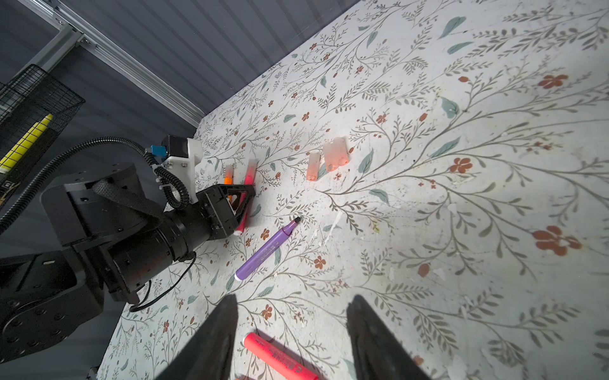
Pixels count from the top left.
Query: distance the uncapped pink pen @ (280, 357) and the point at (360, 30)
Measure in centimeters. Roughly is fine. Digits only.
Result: 47
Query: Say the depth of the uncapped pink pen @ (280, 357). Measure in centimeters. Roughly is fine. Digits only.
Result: 21
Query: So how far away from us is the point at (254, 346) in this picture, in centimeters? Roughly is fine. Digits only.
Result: 23
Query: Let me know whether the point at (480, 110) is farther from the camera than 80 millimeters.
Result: yes
